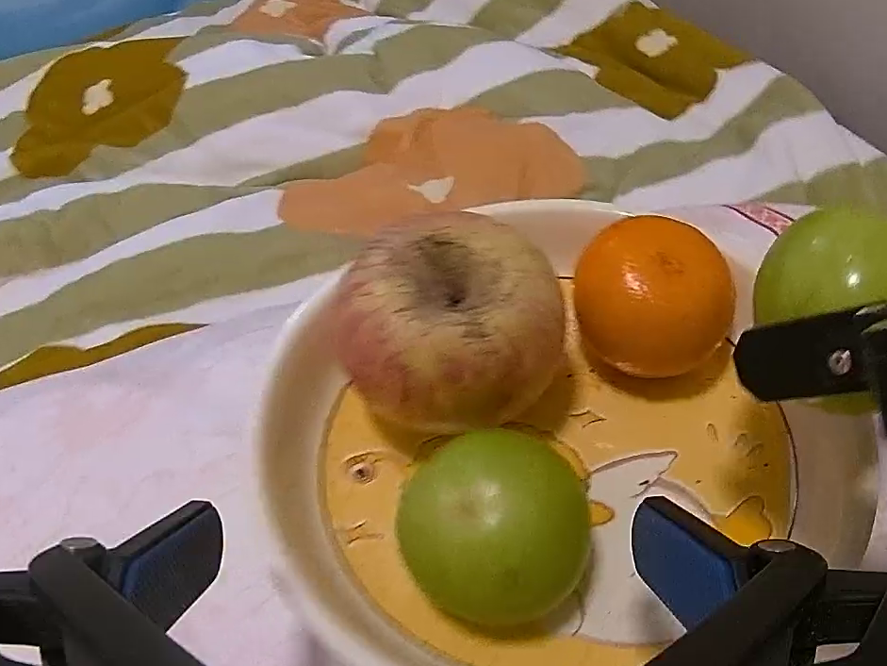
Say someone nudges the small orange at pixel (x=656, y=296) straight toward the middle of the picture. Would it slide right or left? Left
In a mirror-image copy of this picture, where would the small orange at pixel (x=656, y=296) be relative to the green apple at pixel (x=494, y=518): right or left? Left
